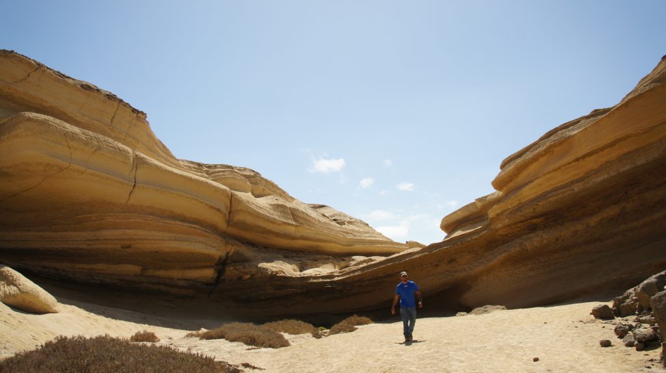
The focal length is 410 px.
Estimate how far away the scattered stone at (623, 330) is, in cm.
551.6
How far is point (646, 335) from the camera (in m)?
4.957
